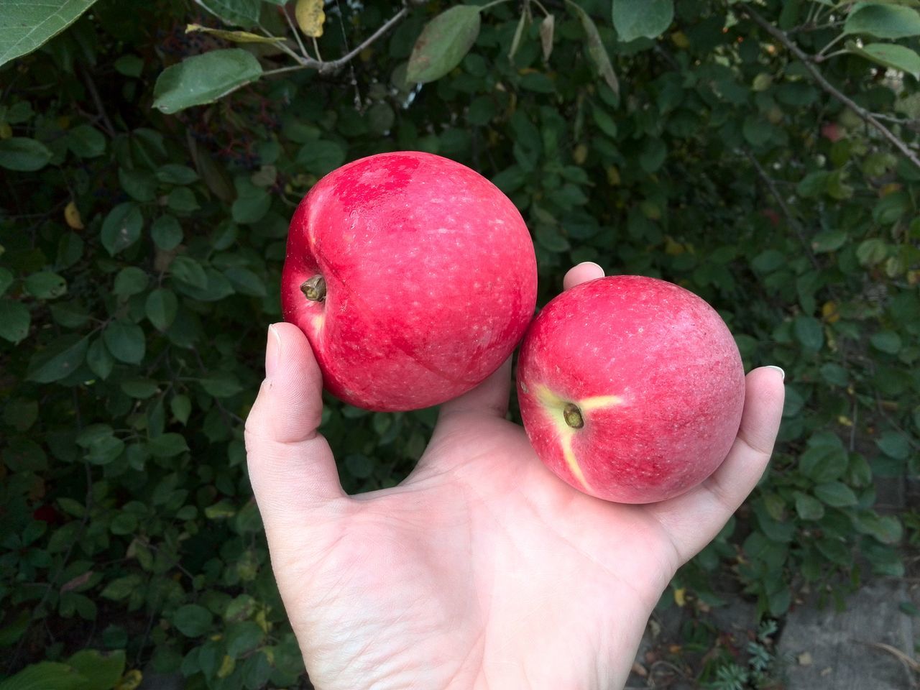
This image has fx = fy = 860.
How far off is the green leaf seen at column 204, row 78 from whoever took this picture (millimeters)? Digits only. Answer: 402
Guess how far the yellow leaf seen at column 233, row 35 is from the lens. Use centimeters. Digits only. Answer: 39.2
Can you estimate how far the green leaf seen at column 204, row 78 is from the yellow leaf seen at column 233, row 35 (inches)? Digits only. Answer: 1.0
